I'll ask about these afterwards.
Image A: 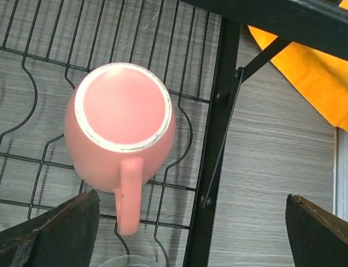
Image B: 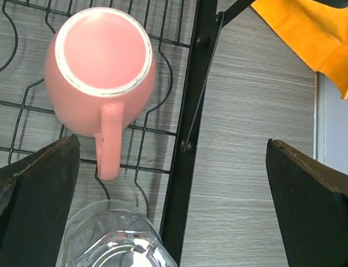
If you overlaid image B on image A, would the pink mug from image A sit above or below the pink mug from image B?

Below.

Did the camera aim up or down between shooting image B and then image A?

Up.

